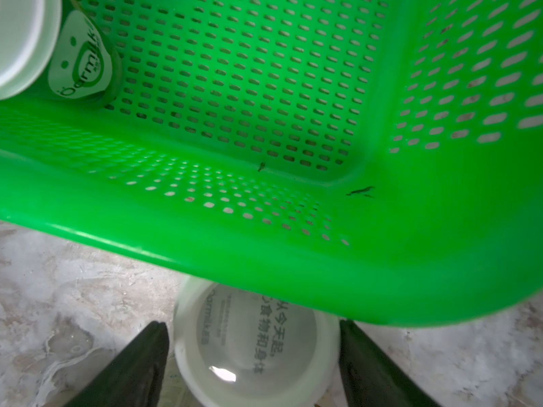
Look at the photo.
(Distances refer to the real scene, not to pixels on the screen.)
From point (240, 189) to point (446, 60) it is 12.0 cm.
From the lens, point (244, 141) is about 15.5 cm away.
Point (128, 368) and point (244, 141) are 12.6 cm apart.
